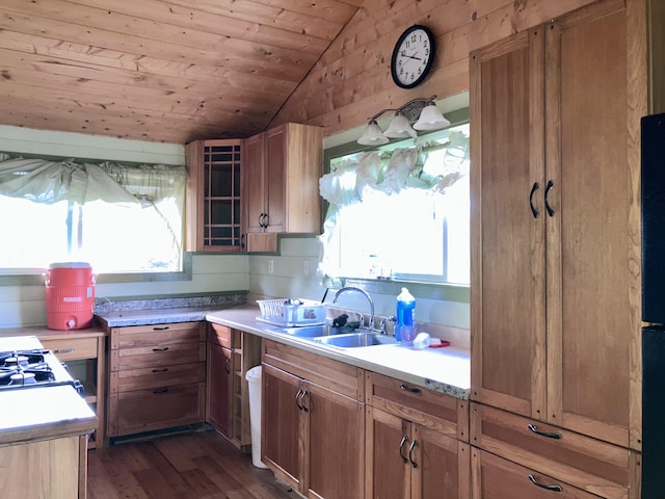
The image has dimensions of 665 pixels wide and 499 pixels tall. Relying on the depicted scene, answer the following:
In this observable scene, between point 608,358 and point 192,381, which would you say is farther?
point 192,381

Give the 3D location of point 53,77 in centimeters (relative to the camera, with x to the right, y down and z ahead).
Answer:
(-175, -108, 347)

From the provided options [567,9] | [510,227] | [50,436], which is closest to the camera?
[50,436]

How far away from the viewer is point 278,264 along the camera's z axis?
14.2ft

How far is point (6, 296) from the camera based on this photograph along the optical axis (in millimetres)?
3848

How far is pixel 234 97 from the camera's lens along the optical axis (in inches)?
158

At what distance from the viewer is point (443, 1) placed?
2.80 m

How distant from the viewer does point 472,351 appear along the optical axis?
1920 mm

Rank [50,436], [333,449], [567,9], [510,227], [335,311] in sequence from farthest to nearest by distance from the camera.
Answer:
1. [335,311]
2. [333,449]
3. [567,9]
4. [510,227]
5. [50,436]

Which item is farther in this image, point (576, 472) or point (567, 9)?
point (567, 9)

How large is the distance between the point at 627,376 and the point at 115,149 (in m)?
3.86

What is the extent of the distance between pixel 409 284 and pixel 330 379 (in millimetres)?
706

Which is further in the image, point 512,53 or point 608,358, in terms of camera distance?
point 512,53

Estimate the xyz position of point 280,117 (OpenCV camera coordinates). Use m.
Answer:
(-0.41, -1.02, 4.30)

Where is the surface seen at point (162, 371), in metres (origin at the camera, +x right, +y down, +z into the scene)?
(-1.19, 0.85, 3.87)

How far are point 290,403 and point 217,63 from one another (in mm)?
2217

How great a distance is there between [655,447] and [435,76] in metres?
2.04

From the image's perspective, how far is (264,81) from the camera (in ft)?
12.9

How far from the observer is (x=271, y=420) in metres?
3.15

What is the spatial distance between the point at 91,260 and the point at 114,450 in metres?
1.40

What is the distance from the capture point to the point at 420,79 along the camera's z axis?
288cm

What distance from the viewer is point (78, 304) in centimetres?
377

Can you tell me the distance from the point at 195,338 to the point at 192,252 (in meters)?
0.80
